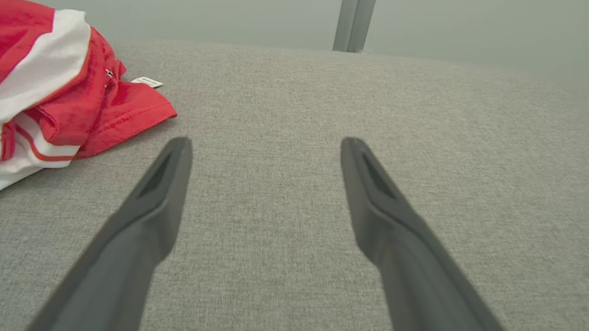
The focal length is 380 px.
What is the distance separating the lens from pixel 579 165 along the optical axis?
31.8 centimetres

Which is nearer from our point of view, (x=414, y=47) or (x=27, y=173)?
(x=27, y=173)

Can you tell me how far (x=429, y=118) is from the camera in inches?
13.46

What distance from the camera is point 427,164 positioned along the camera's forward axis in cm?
29.1

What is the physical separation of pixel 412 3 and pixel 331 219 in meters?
0.664

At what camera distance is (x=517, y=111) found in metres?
0.379

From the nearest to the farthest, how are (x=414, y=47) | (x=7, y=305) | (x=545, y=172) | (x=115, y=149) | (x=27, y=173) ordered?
(x=7, y=305) → (x=27, y=173) → (x=115, y=149) → (x=545, y=172) → (x=414, y=47)

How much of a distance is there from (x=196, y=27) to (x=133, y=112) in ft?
1.745

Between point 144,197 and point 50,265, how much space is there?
0.507ft

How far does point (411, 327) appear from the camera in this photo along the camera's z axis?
70mm

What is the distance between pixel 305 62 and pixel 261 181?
208mm

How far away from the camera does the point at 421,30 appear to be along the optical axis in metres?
0.793

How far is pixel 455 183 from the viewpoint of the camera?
0.279m

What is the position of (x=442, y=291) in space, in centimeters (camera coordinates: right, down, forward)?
(2.6, 2.2, 6.9)

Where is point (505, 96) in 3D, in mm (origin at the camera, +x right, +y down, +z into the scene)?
(220, -74, 403)

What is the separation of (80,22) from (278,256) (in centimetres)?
21.1

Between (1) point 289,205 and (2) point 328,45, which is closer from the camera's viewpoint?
(1) point 289,205

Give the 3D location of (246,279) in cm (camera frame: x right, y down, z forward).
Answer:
(-2.6, 6.1, 20.3)

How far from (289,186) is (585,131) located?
300 mm

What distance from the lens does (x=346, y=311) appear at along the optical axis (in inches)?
7.90

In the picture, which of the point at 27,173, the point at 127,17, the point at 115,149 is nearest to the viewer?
the point at 27,173

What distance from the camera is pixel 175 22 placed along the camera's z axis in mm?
715

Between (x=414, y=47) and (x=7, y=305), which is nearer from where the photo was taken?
(x=7, y=305)
